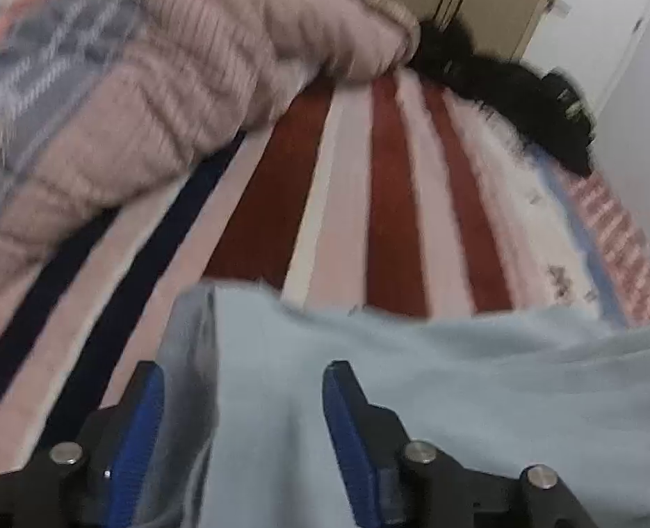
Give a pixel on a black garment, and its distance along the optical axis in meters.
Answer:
(512,85), 0.973 meters

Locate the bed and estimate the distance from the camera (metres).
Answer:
(393, 181), 0.608 metres

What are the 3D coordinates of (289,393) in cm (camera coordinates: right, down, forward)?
(-1.2, 4.8, 15.3)

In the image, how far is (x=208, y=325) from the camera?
0.519 feet

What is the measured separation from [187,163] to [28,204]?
0.196 meters

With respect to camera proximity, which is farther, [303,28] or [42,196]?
[303,28]

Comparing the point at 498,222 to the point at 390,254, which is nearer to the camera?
the point at 390,254

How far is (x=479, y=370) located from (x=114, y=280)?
293 mm

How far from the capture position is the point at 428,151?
2.358 ft

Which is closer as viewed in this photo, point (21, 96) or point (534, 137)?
point (21, 96)

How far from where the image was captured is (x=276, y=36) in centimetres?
55.9

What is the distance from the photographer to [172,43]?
1.334 ft

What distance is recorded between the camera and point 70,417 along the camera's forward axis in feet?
0.796

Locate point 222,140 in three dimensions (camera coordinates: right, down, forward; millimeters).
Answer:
(-119, -148, 485)

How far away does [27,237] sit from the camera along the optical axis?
294mm

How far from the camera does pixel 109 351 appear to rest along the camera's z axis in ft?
0.950

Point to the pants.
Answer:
(421, 418)

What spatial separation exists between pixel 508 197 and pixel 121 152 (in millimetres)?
627

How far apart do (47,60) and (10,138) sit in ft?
0.399

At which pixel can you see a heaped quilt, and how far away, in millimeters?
(80, 90), 338 millimeters

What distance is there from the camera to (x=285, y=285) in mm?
397
